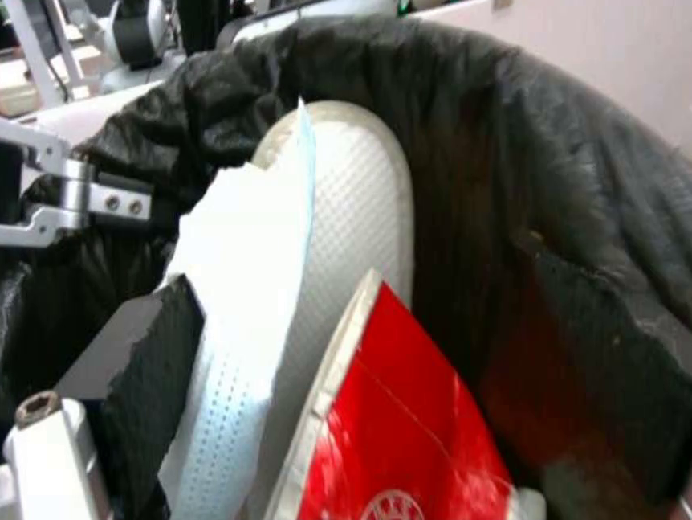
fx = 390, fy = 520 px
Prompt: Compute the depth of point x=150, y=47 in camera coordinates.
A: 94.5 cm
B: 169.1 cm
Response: B

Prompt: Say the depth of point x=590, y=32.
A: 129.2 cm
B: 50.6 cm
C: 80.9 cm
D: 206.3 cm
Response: C

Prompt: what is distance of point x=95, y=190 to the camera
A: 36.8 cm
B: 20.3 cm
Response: B

